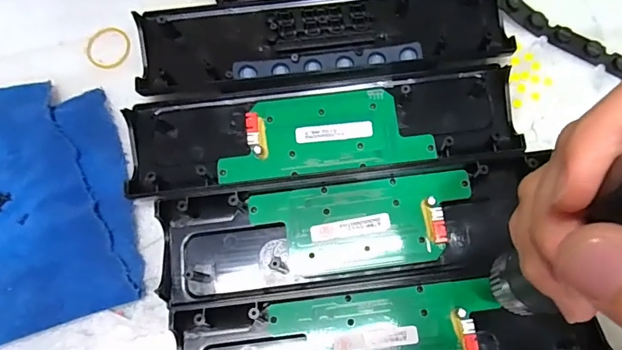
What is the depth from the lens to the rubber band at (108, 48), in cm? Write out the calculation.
Edge pixels: (85, 48), (131, 48)
Real size parallel to the image plane ≈ 3.2 cm
Size in pixels = 131 - 85 = 46 px
Focal length ≈ 450 px
Depth = focal length · real size / size in pixels = 450 · 3.2 / 46 = 31.3 cm
